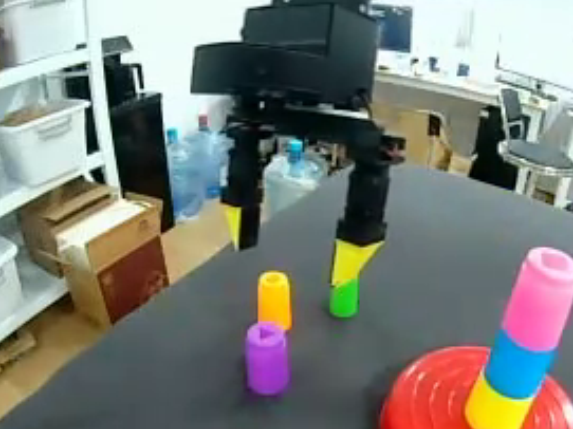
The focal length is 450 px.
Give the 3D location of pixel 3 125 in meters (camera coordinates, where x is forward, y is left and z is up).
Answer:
(1.330, 0.986, 0.381)

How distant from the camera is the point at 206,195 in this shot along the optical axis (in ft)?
8.199

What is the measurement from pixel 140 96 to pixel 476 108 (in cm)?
203.4

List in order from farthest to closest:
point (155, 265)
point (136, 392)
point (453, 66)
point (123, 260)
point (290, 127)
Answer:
point (453, 66)
point (155, 265)
point (123, 260)
point (136, 392)
point (290, 127)

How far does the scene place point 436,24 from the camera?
8.940 ft

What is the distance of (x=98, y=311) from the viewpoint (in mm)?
1479

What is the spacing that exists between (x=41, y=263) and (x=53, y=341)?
1.069 ft

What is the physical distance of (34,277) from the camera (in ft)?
5.174

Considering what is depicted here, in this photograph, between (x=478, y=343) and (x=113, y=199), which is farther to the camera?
(x=113, y=199)

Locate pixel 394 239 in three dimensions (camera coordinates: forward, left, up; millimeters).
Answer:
(619, -151, -34)

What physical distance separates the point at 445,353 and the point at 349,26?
0.922 ft

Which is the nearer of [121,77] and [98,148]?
[98,148]

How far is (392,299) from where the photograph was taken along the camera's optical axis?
1.589 ft

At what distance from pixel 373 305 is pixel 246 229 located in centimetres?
20.5

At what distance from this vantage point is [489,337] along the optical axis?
1.376ft

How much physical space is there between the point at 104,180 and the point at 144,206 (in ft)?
0.728

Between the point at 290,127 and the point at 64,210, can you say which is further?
the point at 64,210

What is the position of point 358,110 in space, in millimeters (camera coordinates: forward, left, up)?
(277, -43, 67)

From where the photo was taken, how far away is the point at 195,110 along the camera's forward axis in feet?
8.710

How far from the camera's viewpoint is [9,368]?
1.350m

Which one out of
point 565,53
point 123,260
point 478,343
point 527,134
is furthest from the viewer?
point 565,53

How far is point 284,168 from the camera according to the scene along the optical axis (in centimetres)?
201.3

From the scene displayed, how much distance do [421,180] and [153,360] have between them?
0.635m
